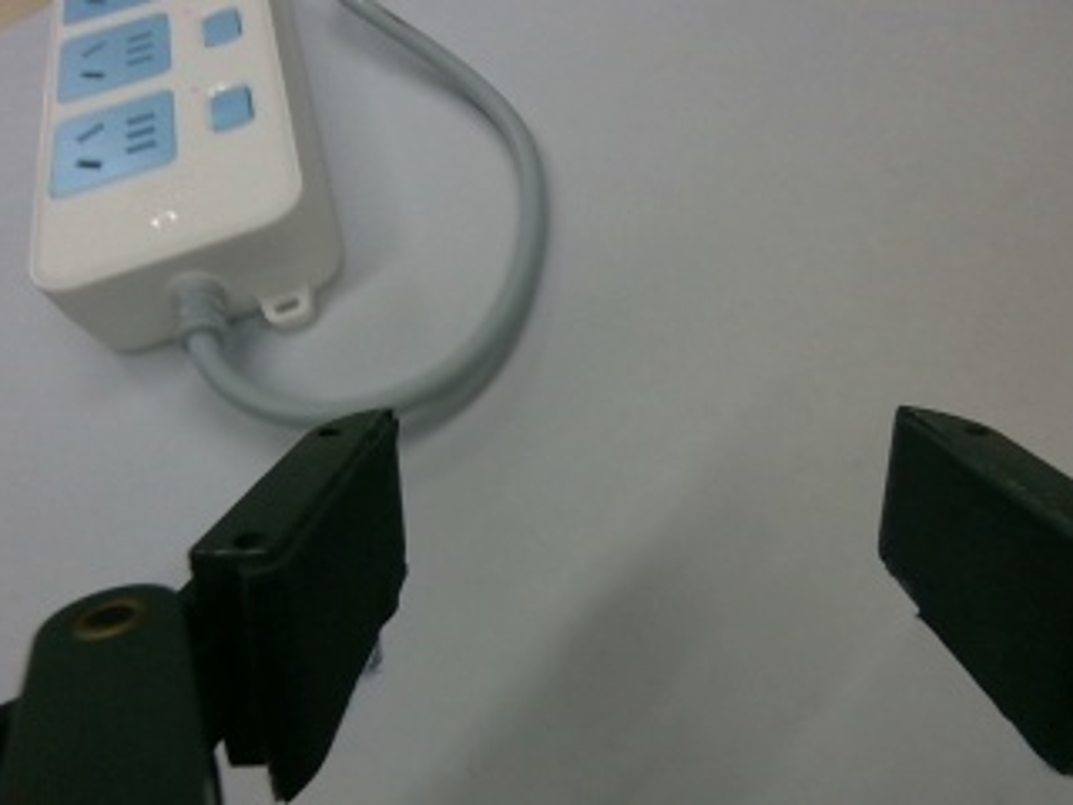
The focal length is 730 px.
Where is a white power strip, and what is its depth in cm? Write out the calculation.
Position in the image: (186, 189)
Edges: (41, 174), (323, 174)
Size in the image = 323 − 41 = 282 px
Physical size ≈ 7.6 cm
Distance = focal length × physical size ÷ size in the image = 730 × 7.6 ÷ 282 = 19.7 cm
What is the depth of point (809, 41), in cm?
24.0
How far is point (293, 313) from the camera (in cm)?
19.6
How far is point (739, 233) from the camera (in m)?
0.200
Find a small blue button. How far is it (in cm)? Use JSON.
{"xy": [233, 109], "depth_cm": 20.1}
